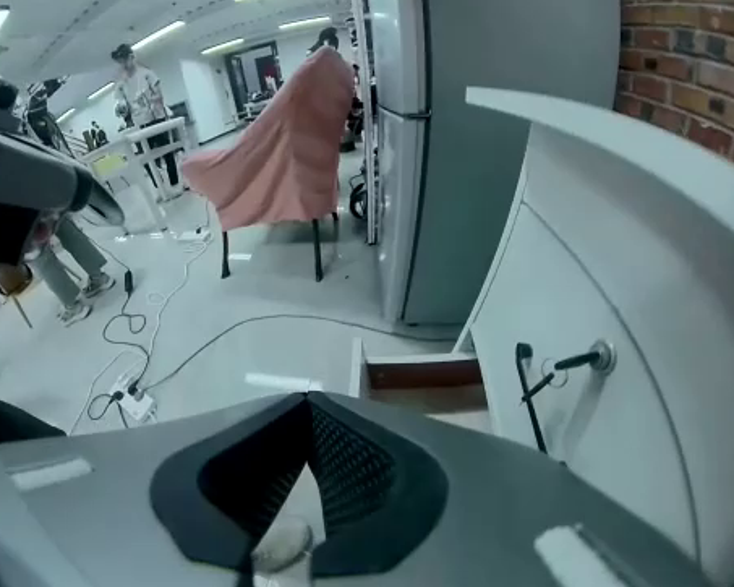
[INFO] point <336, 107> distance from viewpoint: 71.6 centimeters.
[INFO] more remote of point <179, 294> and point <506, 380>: Point <179, 294>.
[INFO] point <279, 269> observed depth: 115.4 centimeters.
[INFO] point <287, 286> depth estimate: 107.3 centimeters.
